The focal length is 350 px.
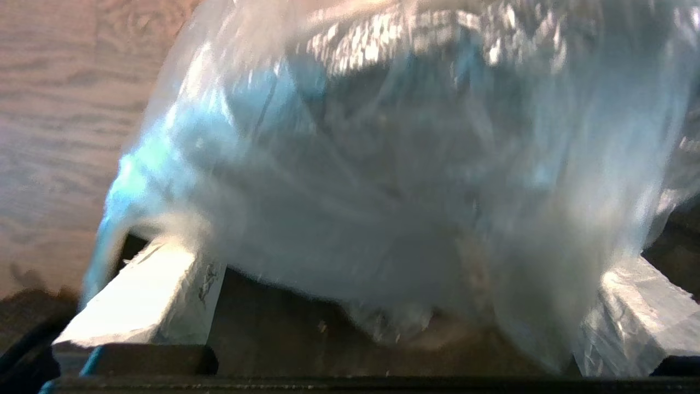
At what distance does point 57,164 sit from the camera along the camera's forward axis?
1.350 ft

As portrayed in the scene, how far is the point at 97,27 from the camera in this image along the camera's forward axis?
0.37 meters

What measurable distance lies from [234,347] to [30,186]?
31.7 centimetres

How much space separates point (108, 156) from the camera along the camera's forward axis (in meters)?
0.40

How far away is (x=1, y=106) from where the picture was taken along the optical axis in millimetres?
401

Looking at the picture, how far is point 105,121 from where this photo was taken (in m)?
0.39

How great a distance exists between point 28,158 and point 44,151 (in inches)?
0.97

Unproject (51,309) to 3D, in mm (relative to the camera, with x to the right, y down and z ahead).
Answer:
(-343, 126, 397)

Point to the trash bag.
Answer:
(383,164)

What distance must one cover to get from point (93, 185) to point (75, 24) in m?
0.17

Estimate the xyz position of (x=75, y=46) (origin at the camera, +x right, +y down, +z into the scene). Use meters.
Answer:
(-0.298, -0.165, 0.375)

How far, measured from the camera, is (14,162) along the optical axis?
16.41 inches

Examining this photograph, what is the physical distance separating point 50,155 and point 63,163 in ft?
0.06

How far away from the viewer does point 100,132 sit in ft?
1.30

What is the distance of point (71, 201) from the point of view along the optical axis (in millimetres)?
422
